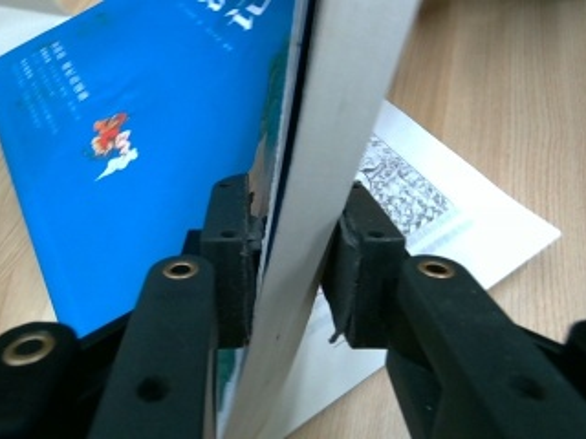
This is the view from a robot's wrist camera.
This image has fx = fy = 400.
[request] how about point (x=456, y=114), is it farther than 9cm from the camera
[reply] Yes
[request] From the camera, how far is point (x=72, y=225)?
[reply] 15cm
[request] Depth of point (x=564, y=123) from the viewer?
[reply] 21cm
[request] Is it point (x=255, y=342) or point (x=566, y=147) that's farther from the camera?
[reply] Point (x=566, y=147)
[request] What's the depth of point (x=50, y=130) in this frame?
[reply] 17cm
